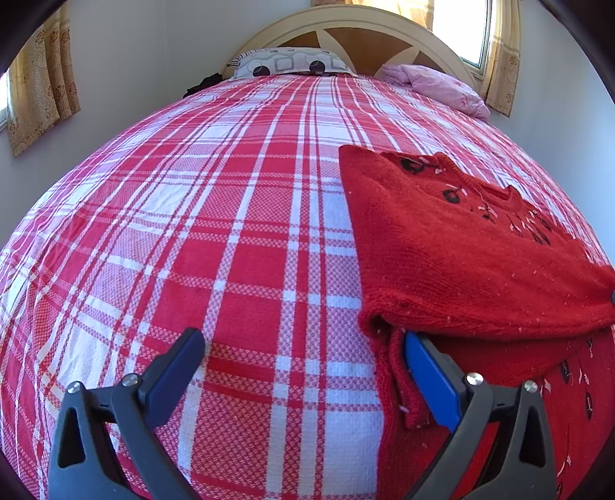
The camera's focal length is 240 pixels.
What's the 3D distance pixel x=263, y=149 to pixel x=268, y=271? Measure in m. ~0.175 m.
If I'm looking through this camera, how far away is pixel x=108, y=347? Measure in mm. ~96 mm.
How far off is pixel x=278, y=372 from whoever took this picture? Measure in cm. ~10.1 cm.
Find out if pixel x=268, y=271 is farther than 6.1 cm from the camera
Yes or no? Yes.
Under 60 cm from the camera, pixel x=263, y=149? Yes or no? Yes.
